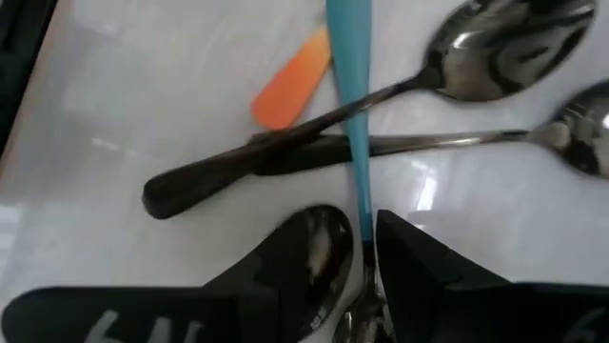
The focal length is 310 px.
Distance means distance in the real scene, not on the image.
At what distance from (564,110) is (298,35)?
0.332ft

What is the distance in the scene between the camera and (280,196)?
118 millimetres

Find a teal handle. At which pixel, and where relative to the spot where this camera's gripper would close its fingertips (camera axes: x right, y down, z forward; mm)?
(347, 95), offset (3, -47, 4)

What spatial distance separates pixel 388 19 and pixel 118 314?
124mm

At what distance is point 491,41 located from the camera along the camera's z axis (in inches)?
4.28

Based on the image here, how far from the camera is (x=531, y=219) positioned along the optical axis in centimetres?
11.7

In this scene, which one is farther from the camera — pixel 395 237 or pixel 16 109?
pixel 16 109

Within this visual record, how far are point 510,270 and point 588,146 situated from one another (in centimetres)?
5.2

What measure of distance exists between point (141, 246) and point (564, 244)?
0.529 feet

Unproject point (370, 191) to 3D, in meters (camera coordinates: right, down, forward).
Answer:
(0.022, 0.006, 0.115)

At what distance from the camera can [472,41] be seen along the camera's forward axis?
11.0cm

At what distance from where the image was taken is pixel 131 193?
0.390 feet

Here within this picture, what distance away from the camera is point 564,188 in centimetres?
11.7

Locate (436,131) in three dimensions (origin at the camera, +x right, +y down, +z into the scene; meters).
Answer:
(0.048, -0.016, 0.118)

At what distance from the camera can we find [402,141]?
0.116 metres

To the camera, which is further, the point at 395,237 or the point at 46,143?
the point at 46,143

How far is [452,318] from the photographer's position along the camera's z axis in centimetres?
6.1
